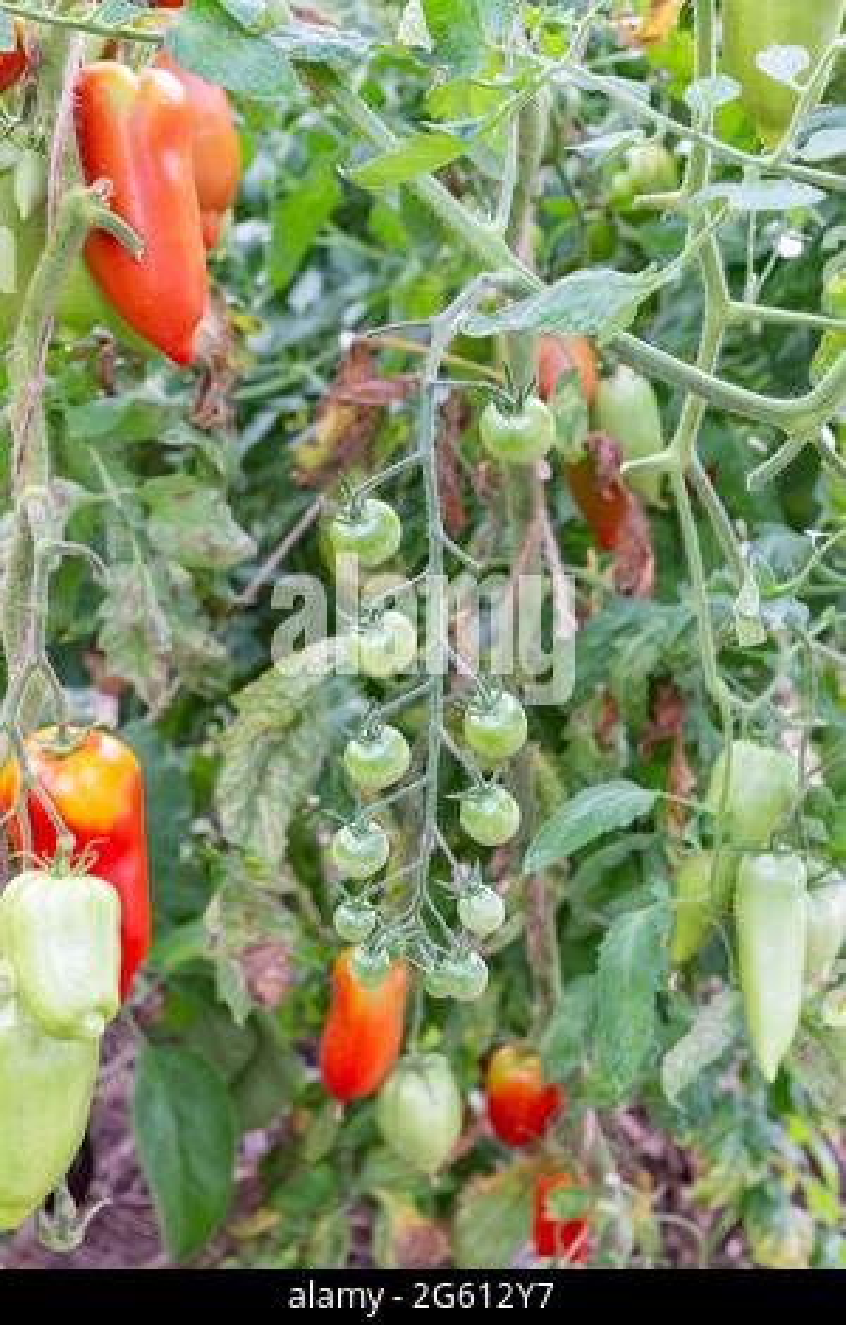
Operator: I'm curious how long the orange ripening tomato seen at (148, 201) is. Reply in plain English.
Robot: I'd say 11.1 cm.
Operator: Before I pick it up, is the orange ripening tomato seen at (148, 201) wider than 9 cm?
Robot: no
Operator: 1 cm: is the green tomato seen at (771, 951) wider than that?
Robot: yes
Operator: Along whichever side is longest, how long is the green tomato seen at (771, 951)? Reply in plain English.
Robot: I make the green tomato seen at (771, 951) about 9.0 cm.
